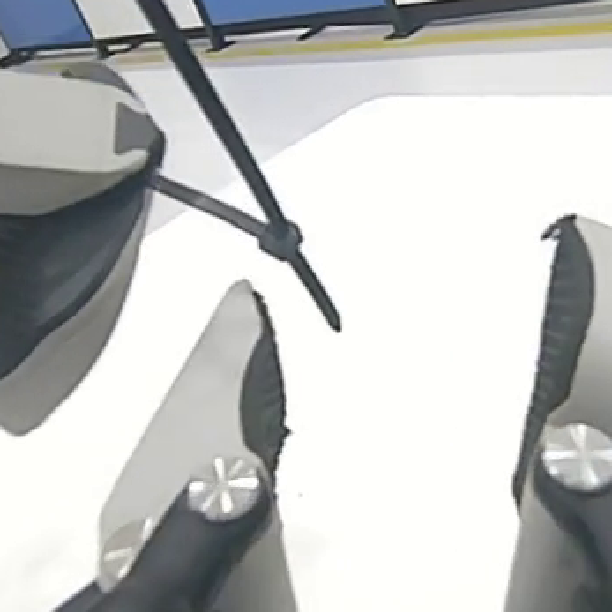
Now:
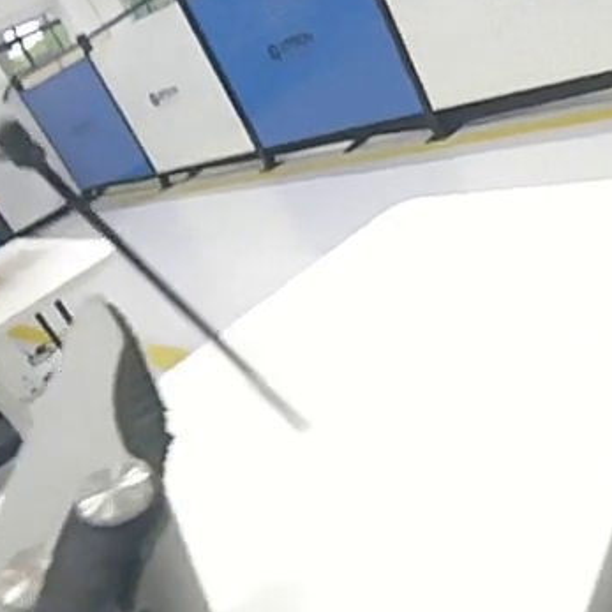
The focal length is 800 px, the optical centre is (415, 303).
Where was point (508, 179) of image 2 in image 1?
[467, 85]
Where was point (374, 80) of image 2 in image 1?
out of view
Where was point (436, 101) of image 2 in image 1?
out of view
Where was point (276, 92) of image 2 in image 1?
out of view
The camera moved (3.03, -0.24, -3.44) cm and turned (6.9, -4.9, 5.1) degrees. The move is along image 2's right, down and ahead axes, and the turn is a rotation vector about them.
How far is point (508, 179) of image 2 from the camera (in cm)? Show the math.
In image 1: (467, 85)
Lens distortion: small
With the camera's turn undone = (467, 85) rotated by (-6.9, 4.9, -5.1) degrees = (519, 178)
Disparity in x = 519 − 508 = 11 px
Pixels from centre = 519 − 415 = 104 px
Depth = (focal length × move right − pixels from centre × move ahead) ÷ disparity = (800 × 3.03 − 104 × (-3.44)) ÷ 11 = (2424 − (-357.76)) ÷ 11 = 2781.76 ÷ 11 = 252.9 cm
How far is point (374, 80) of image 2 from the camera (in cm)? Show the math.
In image 1: out of view, so can't triangulate
Depth ≈ 345.8 cm
